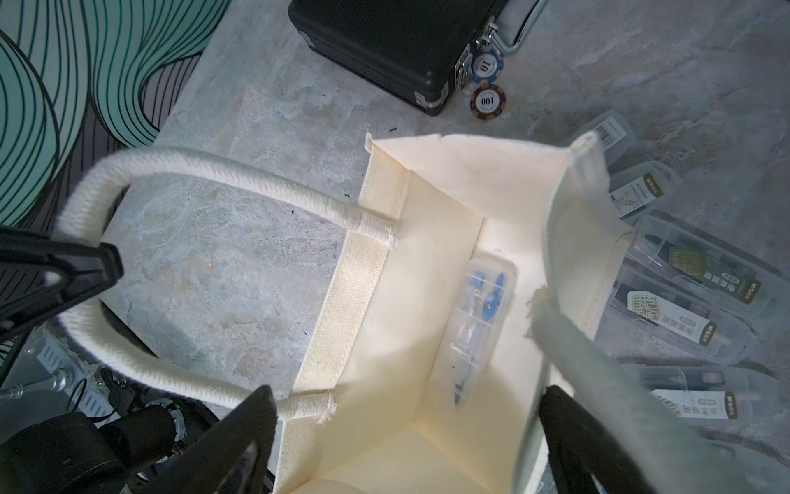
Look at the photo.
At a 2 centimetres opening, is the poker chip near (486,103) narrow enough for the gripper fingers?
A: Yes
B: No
B
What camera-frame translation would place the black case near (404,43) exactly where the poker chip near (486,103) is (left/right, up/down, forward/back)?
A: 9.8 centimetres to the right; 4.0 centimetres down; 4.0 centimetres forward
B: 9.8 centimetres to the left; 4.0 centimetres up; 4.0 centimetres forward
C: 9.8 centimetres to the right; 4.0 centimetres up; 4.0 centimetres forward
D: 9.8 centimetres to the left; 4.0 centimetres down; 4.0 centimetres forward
A
